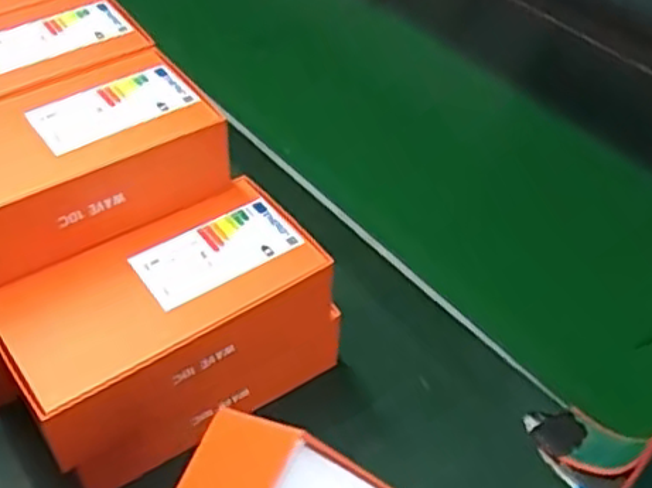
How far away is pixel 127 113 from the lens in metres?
0.48

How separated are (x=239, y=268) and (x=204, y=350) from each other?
0.06 m

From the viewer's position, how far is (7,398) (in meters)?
0.52

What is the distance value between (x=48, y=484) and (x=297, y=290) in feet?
0.65

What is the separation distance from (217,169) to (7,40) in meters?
0.18

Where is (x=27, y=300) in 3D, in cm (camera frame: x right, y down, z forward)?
(-17.9, 3.4, 47.2)

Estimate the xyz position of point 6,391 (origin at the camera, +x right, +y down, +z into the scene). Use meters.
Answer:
(-0.212, 0.097, 0.518)

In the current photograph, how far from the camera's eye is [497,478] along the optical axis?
1.681 ft

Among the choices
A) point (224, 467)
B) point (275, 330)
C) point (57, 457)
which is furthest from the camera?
point (275, 330)

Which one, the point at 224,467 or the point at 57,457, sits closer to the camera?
the point at 224,467

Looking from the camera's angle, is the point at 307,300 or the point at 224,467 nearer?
the point at 224,467

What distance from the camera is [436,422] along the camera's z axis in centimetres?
53.0

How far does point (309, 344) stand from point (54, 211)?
17.9 centimetres

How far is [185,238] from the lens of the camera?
488 mm

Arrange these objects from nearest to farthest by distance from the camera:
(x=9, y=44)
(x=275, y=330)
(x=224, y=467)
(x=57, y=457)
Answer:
(x=224, y=467) → (x=57, y=457) → (x=275, y=330) → (x=9, y=44)

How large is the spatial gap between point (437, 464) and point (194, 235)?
0.21 meters

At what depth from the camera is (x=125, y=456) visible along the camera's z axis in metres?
0.46

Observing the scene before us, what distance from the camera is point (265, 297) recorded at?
463mm

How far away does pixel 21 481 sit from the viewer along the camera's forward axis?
0.49 metres

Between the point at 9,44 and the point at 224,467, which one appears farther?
the point at 9,44

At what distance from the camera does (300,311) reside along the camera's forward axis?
1.603 feet

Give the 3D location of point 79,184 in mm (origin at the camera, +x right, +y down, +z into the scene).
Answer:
(-140, -34, 449)

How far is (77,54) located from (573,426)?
1.354 feet
